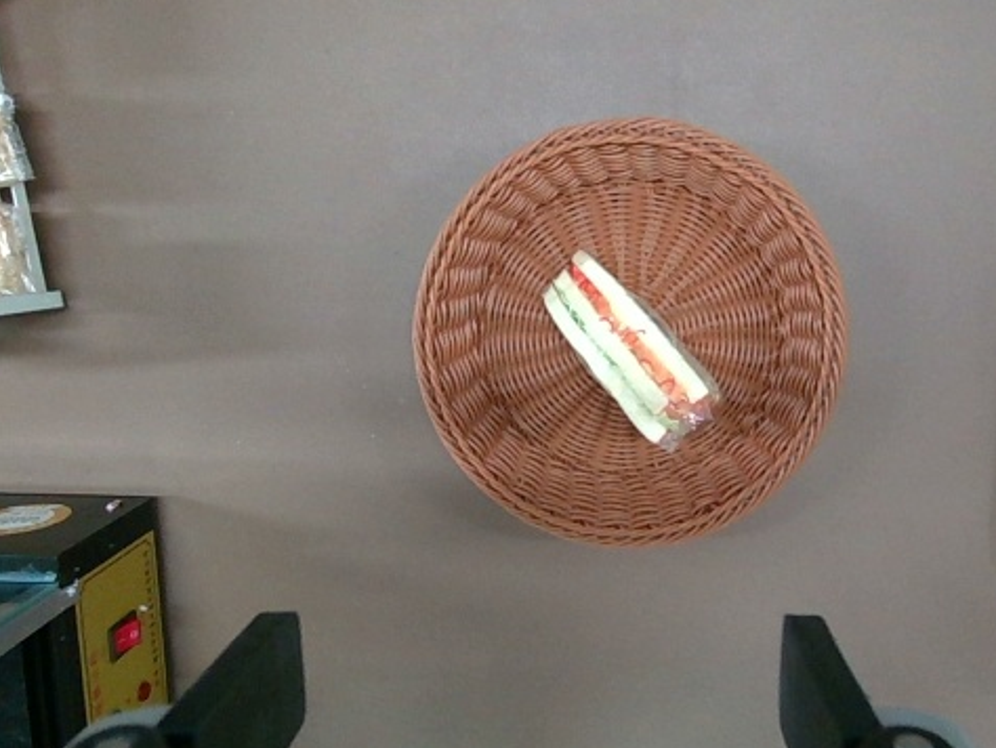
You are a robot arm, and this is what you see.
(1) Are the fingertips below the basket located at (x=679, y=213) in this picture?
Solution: yes
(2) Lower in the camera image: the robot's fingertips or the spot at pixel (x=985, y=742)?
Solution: the spot at pixel (x=985, y=742)
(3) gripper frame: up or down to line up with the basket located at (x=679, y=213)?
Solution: up
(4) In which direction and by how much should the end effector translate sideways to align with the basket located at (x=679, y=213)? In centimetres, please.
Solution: right 6.5 centimetres
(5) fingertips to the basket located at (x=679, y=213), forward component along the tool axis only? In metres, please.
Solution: 0.435 metres
